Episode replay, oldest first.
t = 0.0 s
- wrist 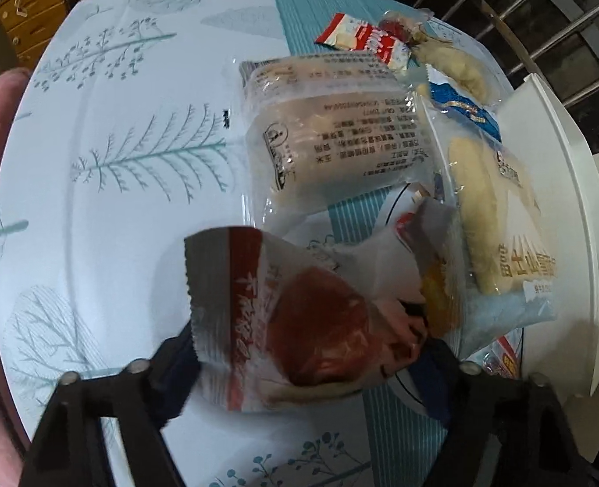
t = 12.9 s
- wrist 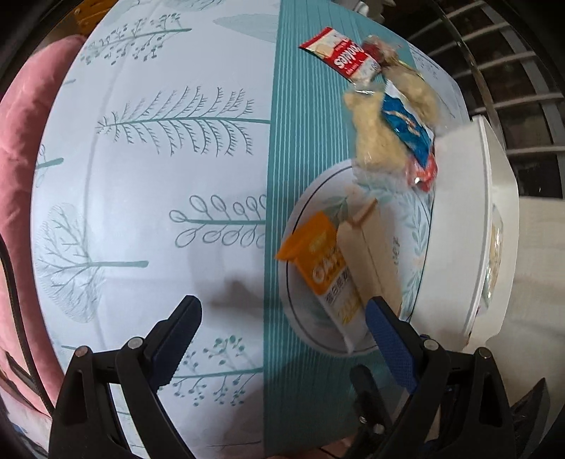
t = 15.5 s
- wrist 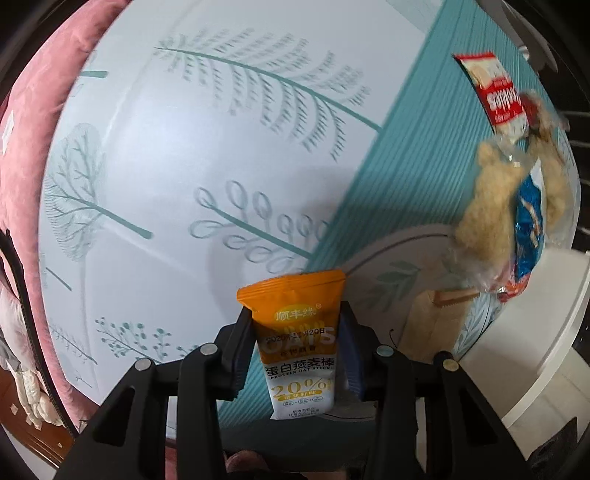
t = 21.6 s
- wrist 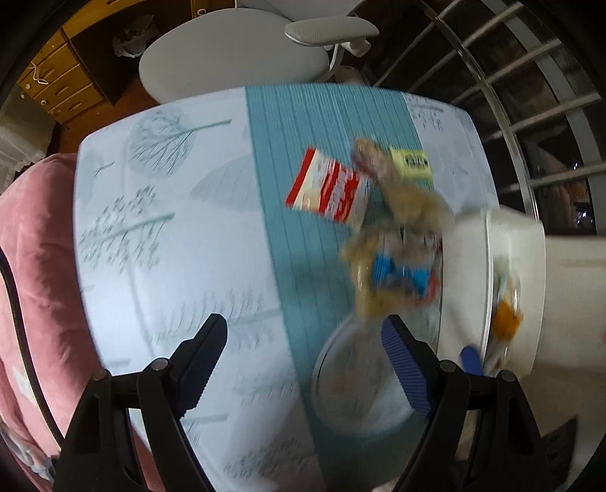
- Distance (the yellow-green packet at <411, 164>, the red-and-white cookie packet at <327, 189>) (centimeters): 12.0
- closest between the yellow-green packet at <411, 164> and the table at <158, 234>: table
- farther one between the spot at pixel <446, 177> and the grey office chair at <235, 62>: grey office chair at <235, 62>
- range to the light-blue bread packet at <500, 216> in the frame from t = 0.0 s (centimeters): 11.6
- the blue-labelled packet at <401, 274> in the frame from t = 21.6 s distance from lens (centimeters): 22.3
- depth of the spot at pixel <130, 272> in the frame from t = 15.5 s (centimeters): 10.8
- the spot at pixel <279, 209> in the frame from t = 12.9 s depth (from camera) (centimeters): 16.7
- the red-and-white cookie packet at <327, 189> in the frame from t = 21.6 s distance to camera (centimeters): 24.2
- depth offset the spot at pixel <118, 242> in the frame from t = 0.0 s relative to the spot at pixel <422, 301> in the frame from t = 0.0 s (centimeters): 3.1
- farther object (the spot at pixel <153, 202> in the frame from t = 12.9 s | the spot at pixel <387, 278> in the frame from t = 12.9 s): spot at pixel <387, 278> in the frame from t = 12.9 s
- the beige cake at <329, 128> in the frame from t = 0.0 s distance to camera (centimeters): 11.6
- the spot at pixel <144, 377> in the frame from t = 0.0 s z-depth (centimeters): 6.6
